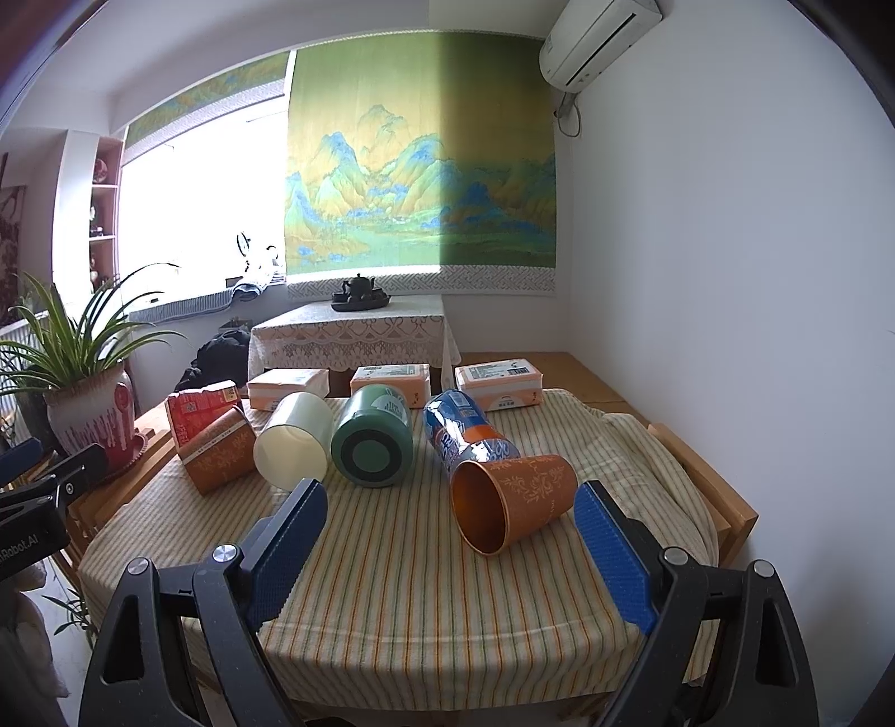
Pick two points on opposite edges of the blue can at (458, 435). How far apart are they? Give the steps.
True size ≈ 5.7 cm
Endpoints: (434, 448), (487, 421)
Size in pixels = √((487 − 434)² + (448 − 421)²) = 59 px
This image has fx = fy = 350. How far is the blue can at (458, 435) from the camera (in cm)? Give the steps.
Distance = focal length × true size / size in pixels = 350 × 5.7 / 59 = 33.8 cm
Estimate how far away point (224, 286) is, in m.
1.792
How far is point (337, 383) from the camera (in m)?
1.220
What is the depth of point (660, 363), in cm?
104.0
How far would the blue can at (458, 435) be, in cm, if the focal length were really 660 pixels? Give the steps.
Distance = focal length × true size / size in pixels = 660 × 5.7 / 59 = 63.8 cm
